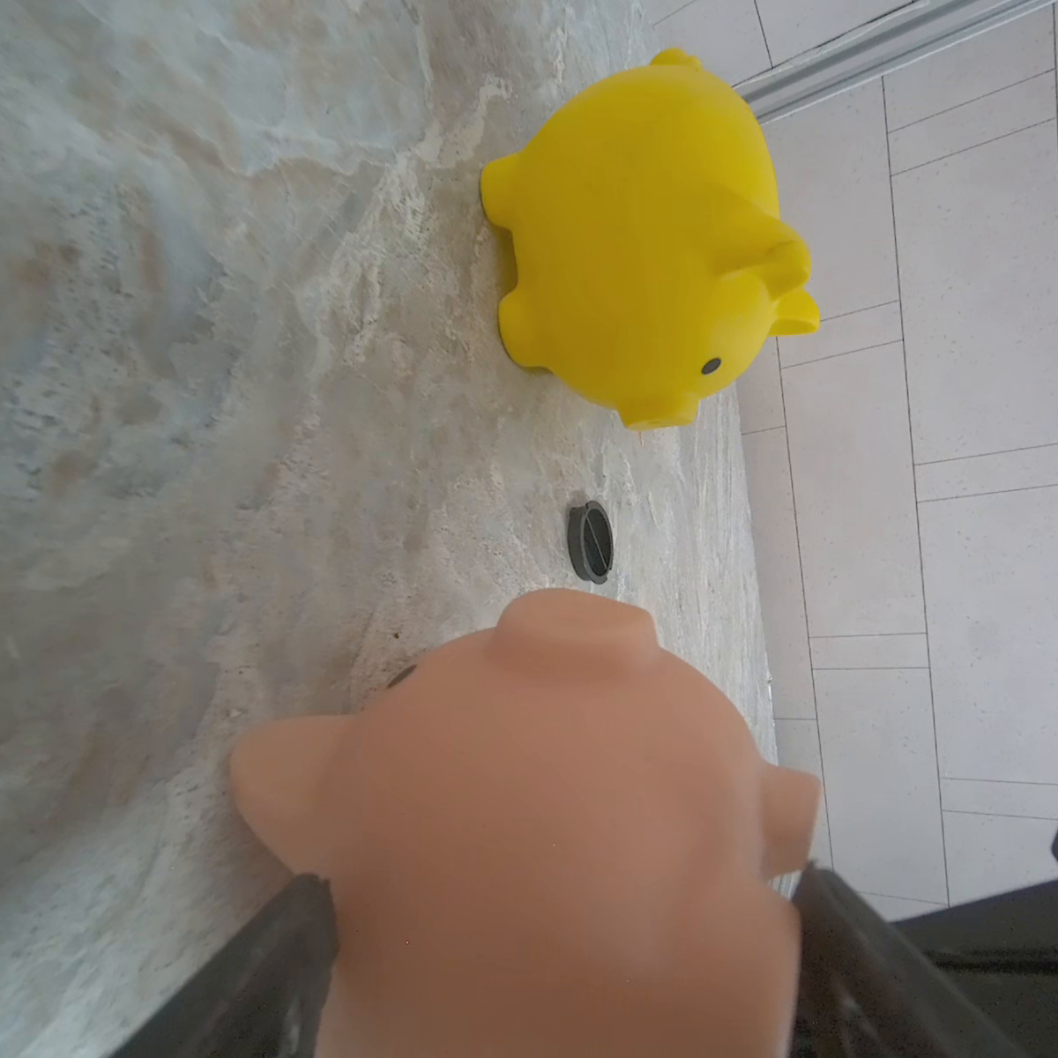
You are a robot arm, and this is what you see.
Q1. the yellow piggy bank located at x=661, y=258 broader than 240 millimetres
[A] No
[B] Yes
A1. [A]

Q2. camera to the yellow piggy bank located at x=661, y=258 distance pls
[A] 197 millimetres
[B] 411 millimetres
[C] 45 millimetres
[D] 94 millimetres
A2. [A]

